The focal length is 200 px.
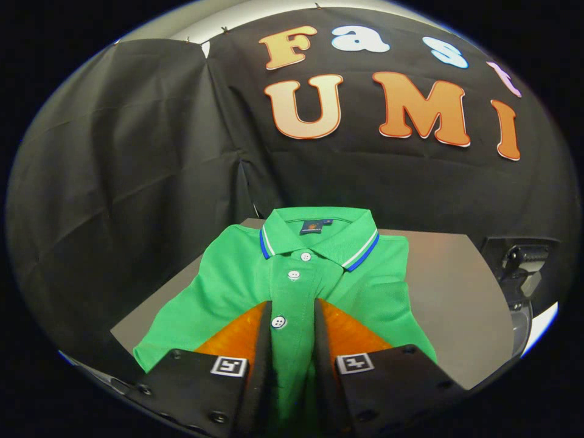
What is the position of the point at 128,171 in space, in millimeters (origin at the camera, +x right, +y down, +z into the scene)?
(-600, -210, 528)

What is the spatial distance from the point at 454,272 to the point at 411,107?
0.72m

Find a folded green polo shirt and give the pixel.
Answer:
(239, 274)

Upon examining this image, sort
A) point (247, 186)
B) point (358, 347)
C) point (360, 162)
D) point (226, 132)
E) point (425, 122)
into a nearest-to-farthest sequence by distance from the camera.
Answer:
point (358, 347) → point (425, 122) → point (360, 162) → point (226, 132) → point (247, 186)

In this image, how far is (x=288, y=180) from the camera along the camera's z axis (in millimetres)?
980

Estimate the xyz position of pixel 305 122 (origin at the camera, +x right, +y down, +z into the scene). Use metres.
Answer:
(0.056, -0.482, 0.774)

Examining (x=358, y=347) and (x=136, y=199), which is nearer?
(x=358, y=347)

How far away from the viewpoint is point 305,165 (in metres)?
0.89

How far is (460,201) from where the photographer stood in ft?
2.06

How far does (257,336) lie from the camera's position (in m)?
0.09

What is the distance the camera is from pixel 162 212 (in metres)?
0.69

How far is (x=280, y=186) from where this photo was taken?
1016mm

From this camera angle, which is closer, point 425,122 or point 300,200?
point 425,122

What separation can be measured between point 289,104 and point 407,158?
0.57 metres

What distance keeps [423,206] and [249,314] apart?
34.27 inches

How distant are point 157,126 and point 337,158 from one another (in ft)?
2.57

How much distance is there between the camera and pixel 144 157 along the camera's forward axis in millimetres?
580

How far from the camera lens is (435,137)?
0.56 meters
